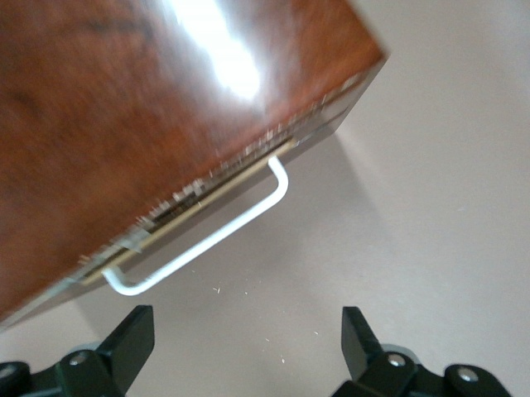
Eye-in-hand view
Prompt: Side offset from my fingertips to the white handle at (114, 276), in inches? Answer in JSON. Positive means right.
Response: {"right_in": -4.3}

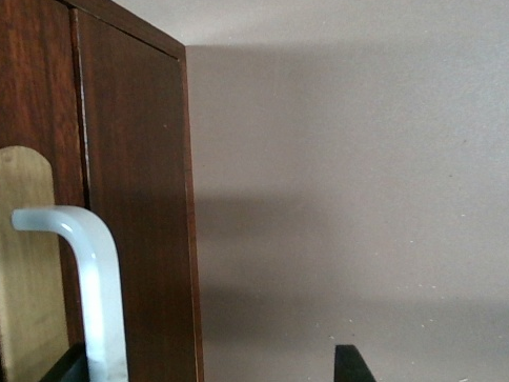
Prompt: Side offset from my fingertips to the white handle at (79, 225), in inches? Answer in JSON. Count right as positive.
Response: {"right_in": -1.6}

